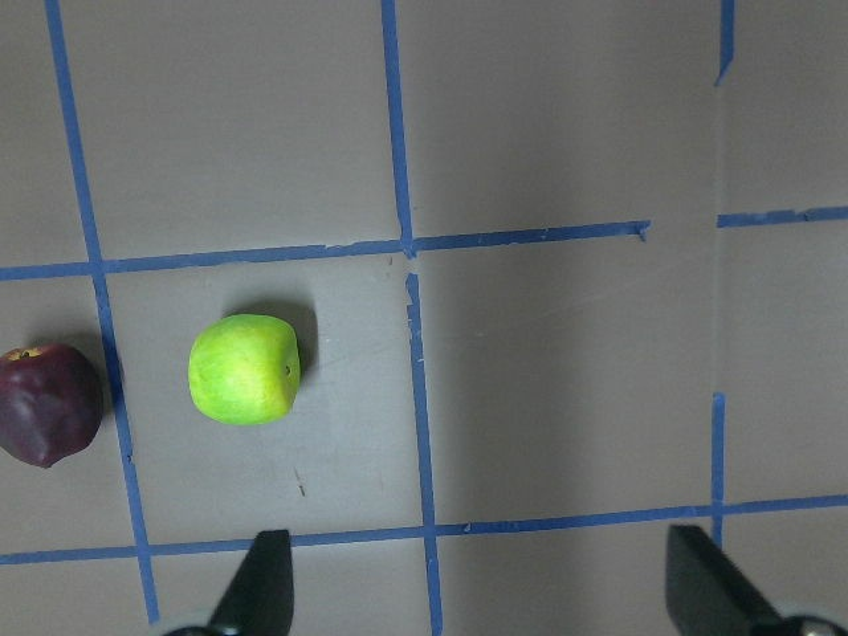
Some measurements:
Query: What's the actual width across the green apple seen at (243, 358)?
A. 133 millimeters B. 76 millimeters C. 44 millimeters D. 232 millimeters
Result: B
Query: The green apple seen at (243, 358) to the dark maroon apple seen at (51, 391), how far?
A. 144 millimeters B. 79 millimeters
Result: A
